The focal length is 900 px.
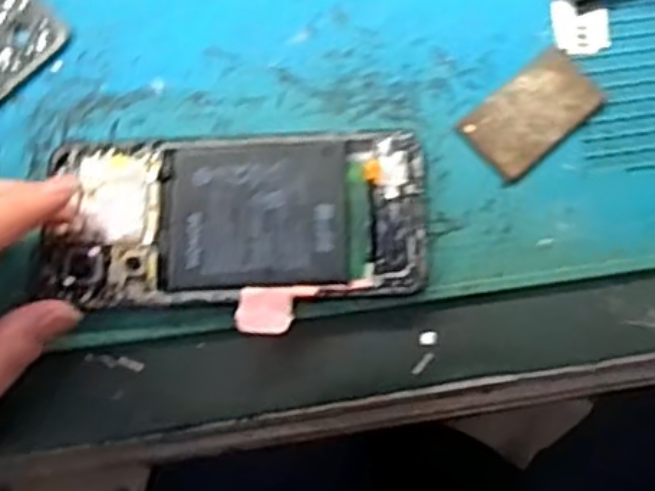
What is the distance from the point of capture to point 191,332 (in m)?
0.385

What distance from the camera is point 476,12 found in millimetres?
411

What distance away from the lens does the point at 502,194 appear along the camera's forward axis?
38.5 centimetres

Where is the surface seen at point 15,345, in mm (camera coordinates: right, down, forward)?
(-115, 37, 359)

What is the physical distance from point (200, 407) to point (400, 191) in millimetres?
121

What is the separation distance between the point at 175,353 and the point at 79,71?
0.454 feet

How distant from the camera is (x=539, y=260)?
0.378 m

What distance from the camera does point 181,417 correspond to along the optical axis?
0.383 meters

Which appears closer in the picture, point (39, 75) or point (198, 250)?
point (198, 250)

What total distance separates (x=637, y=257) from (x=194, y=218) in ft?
0.618

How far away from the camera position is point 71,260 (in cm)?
39.3

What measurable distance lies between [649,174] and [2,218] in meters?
0.260

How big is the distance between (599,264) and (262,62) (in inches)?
6.92

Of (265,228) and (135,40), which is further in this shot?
(135,40)

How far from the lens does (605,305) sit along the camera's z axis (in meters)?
0.369

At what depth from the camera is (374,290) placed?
37.4 centimetres

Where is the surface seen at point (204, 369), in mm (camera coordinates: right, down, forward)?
(-49, 51, 384)

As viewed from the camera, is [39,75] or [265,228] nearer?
[265,228]

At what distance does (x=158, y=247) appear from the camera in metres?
0.390

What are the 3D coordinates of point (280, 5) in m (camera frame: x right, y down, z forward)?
(-0.021, -0.111, 0.419)

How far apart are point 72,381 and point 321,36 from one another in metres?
0.183
